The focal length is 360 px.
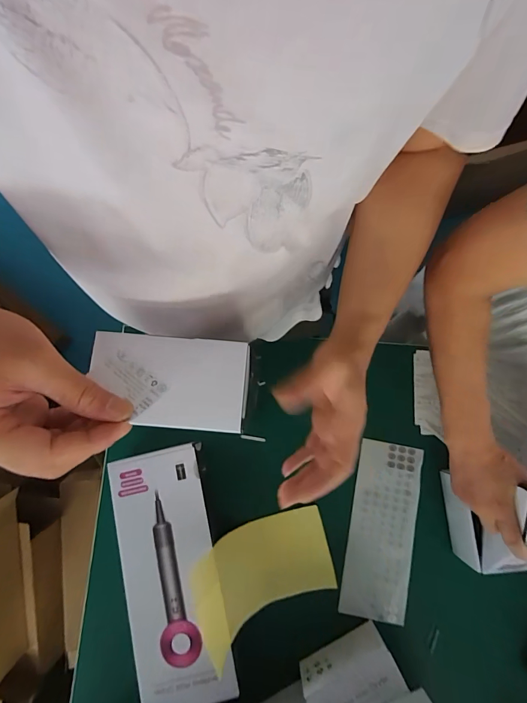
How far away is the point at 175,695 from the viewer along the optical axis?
1.666ft

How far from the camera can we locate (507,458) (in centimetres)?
44.8

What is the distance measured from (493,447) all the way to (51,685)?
1159 mm

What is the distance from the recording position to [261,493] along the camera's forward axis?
0.613 meters

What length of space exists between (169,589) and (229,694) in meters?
0.161

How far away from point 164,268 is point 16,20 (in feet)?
0.512

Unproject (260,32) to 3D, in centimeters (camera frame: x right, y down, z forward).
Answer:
(-0.2, -15.4, 17.4)

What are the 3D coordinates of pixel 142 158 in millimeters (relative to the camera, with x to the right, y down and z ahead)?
(-77, -123, 230)

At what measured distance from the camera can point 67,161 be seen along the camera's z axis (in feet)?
0.719

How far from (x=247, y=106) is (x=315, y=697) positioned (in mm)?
710

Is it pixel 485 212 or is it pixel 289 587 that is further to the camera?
pixel 289 587

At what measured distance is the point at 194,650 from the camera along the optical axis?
0.512m

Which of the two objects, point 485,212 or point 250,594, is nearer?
point 485,212

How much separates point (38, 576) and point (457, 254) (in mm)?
1008

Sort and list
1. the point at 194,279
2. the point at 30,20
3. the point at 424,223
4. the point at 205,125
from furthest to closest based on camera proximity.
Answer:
the point at 424,223
the point at 194,279
the point at 205,125
the point at 30,20

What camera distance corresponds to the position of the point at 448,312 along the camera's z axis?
1.327ft

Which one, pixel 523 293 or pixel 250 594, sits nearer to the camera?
pixel 523 293

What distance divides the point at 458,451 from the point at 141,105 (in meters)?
0.486

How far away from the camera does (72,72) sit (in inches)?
7.18

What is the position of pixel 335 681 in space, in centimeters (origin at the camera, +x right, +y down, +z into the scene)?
(10.5, 47.9, 52.4)

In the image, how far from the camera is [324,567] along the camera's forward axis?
59.2 centimetres

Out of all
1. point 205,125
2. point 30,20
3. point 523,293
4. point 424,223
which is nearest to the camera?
point 30,20

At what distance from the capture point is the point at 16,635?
765 millimetres
